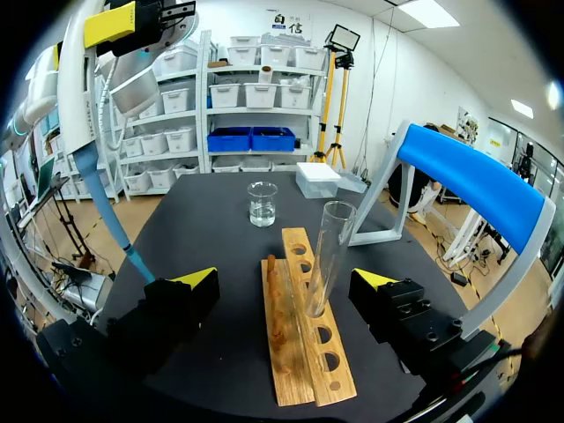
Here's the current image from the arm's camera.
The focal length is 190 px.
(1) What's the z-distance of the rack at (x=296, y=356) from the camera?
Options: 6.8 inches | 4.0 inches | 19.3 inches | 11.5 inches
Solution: 6.8 inches
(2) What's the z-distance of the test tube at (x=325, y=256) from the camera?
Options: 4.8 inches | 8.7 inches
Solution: 4.8 inches
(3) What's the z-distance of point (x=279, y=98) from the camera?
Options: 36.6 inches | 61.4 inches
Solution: 61.4 inches
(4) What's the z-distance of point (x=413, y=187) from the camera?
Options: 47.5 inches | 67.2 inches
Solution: 47.5 inches
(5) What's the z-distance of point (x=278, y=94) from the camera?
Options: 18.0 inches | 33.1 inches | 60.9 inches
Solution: 60.9 inches
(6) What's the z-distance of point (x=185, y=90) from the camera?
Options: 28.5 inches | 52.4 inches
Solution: 52.4 inches
